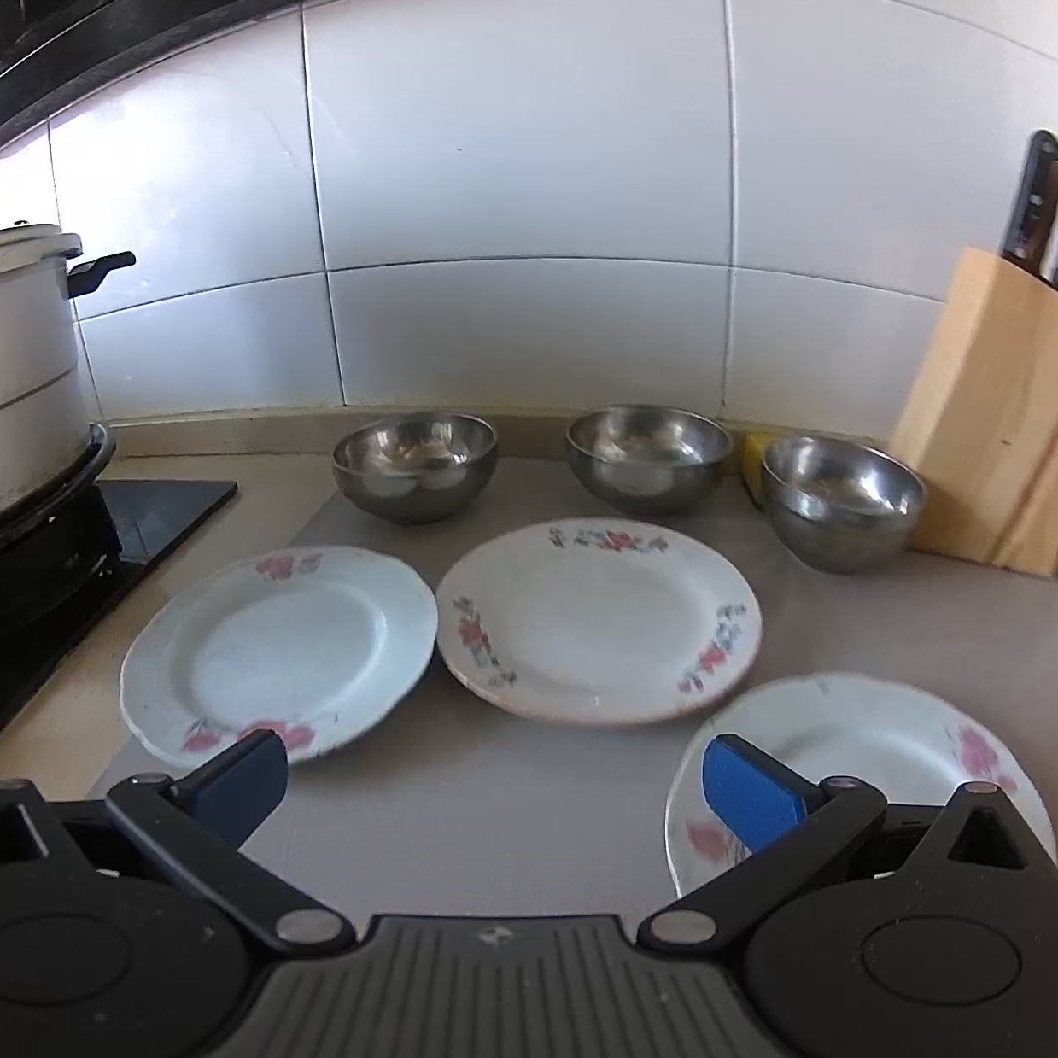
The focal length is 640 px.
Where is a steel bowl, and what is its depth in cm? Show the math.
Position in the image: (435, 450)
Edge pixels: (334, 474), (496, 461)
Span in the image = sqrt((496 - 334)^2 + (474 - 461)^2) = 163 px
True span ≈ 10.4 cm
Distance from the camera = focal length * true span / span in the image = 640 * 10.4 / 163 = 40.8 cm
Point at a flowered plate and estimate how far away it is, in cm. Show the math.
Position in the image: (576, 619)
Edge pixels: (439, 621), (760, 621)
Span in the image = 760 - 439 = 321 px
True span ≈ 16.3 cm
Distance from the camera = focal length * true span / span in the image = 640 * 16.3 / 321 = 32.5 cm
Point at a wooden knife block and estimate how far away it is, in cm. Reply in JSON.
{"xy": [999, 404], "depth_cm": 29.5}
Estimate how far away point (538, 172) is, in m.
0.390
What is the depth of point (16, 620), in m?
0.342
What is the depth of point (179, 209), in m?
0.451
